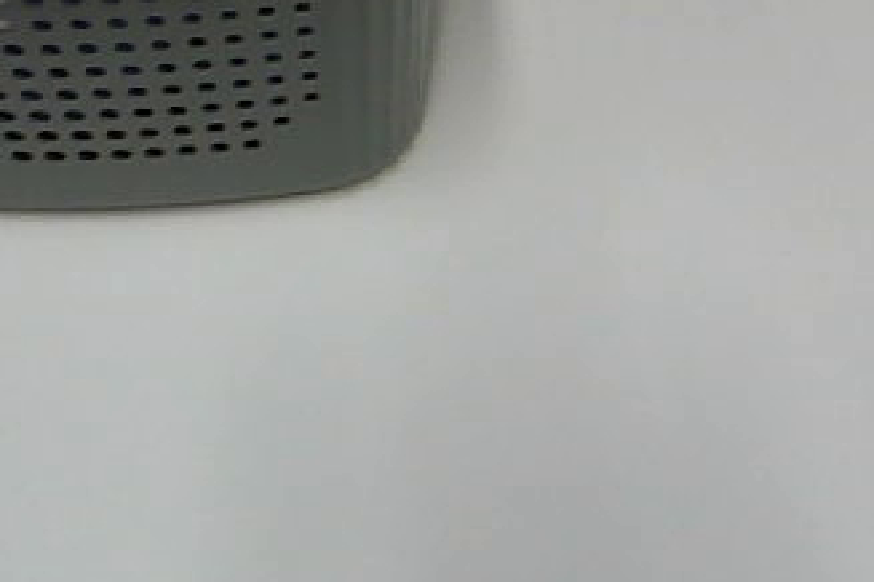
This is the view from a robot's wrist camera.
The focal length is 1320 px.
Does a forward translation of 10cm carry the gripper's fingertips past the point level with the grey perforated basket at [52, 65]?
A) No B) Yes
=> A) No
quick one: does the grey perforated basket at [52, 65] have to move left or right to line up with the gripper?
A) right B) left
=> A) right
